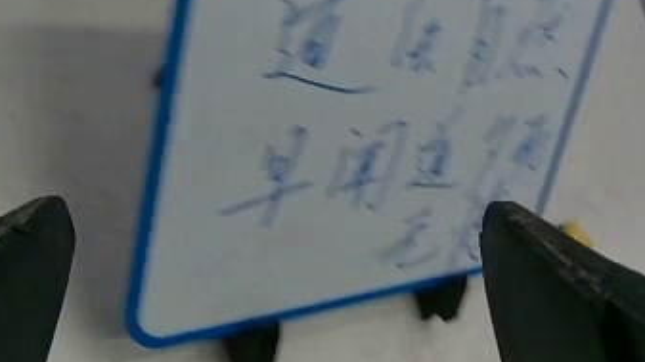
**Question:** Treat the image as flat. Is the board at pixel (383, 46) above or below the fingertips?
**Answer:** above

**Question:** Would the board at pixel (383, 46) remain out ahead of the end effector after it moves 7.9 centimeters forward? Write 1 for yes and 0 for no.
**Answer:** 1

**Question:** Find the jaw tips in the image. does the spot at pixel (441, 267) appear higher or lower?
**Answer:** lower

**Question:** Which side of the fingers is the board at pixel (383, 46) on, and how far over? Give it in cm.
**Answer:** right 4.5

